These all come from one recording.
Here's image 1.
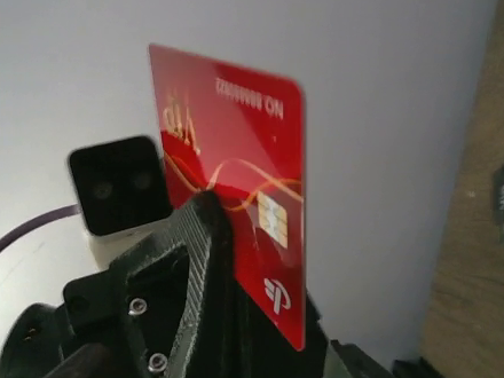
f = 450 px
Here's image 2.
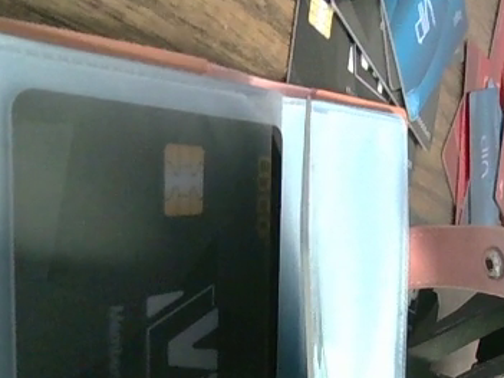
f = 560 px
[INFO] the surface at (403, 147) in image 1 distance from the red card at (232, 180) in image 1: 61 centimetres
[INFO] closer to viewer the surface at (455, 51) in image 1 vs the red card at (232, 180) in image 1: the red card at (232, 180) in image 1
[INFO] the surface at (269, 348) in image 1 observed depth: 14 centimetres
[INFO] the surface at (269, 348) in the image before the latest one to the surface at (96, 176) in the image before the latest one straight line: 11 centimetres
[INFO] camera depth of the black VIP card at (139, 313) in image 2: 9 centimetres
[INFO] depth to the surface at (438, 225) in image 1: 66 centimetres
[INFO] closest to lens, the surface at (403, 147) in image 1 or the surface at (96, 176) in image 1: the surface at (96, 176) in image 1
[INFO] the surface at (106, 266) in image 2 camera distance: 8 centimetres
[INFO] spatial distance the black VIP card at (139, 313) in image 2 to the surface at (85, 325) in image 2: 1 centimetre
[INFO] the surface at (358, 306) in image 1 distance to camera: 66 centimetres
